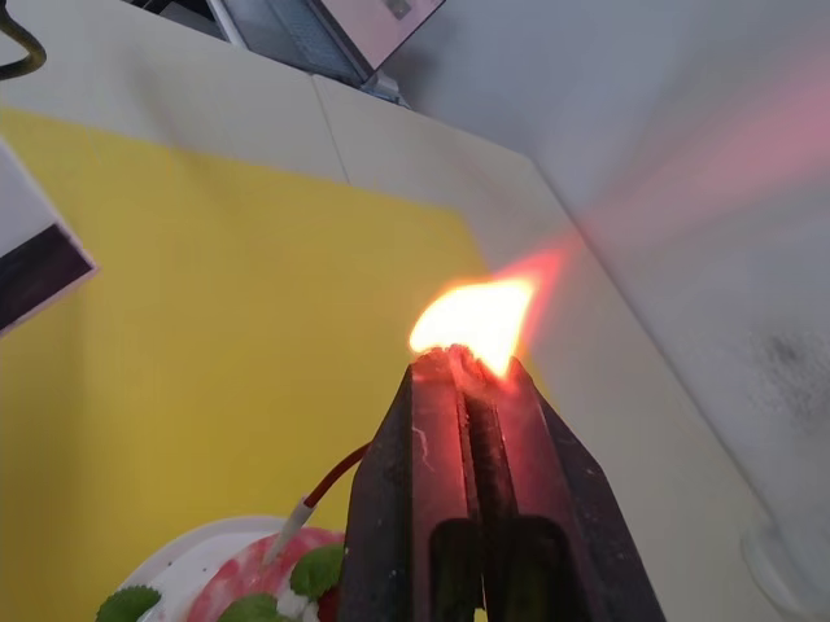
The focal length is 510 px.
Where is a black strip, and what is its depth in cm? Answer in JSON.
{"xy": [47, 262], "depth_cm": 10.3}
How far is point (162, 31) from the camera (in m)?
0.471
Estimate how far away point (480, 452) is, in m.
0.071
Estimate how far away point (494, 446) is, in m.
0.070
